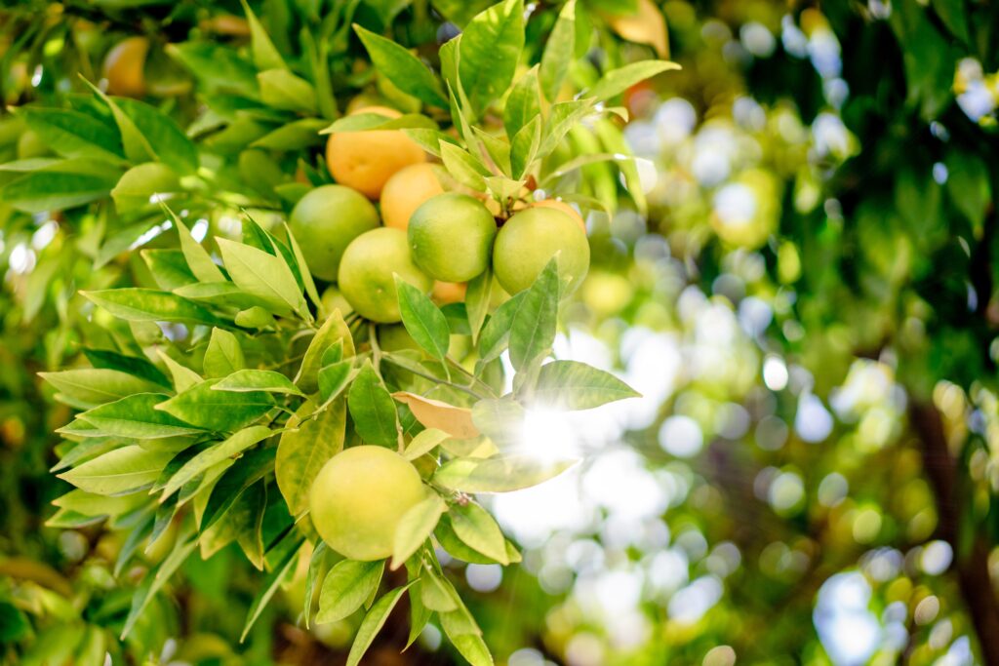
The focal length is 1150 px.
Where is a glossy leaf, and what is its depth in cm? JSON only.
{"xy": [307, 450], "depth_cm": 68.8}
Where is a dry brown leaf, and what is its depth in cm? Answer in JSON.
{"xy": [440, 414], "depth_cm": 68.3}
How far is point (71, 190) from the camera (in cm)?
87.7
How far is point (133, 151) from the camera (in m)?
0.865
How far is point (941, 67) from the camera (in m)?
1.015
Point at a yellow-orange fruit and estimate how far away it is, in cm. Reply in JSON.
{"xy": [371, 155], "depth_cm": 83.2}
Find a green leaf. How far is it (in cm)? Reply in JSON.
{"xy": [498, 473], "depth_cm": 61.4}
